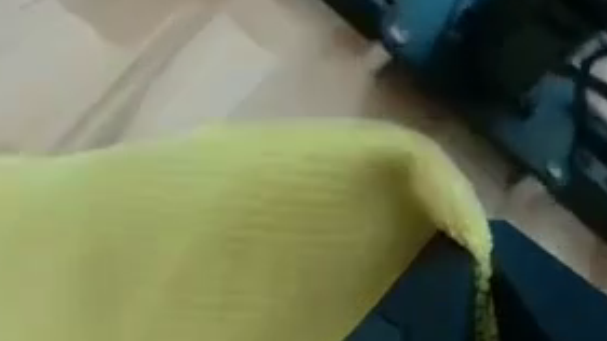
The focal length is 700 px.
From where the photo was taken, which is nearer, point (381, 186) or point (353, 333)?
point (353, 333)

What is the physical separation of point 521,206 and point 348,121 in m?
0.108

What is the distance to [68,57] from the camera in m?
0.261

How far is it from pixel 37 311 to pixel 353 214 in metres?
0.093

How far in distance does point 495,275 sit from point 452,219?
0.015 m

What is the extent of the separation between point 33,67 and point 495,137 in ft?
0.680

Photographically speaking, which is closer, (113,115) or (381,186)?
(381,186)

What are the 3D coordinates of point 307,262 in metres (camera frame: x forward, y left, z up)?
(0.127, -0.001, -0.016)

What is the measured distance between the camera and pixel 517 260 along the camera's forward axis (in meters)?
0.087

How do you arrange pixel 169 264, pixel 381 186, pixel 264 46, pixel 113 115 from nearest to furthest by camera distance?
pixel 381 186 < pixel 169 264 < pixel 113 115 < pixel 264 46

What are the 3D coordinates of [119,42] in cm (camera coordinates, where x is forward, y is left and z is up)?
(27.6, 6.8, 4.9)

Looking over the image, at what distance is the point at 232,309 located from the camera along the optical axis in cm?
13.8

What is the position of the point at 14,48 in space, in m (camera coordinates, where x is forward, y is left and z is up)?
(0.251, 0.097, 0.042)

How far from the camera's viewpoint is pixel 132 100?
0.266 m

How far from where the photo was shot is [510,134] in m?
0.343

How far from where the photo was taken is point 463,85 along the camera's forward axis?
1.118 ft

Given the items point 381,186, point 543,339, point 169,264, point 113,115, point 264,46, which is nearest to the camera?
point 543,339

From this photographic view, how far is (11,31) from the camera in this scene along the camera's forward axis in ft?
0.835

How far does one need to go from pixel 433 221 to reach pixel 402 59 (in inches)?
9.05

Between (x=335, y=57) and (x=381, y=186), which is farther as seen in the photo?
(x=335, y=57)

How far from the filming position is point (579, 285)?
7.7 cm

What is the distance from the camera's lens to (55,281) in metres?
0.172

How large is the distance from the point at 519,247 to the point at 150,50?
0.216 meters
